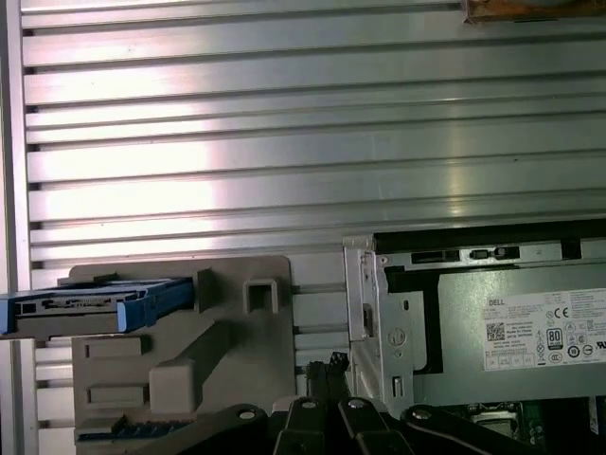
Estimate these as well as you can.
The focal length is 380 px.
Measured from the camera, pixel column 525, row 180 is 14.7 inches away.
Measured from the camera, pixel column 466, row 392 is 8.3 inches away.
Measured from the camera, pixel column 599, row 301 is 8.4 inches away.
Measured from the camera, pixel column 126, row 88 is 14.9 inches away.
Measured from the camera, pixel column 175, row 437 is 3.7 inches away.
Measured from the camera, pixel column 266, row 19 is 14.8 inches away.
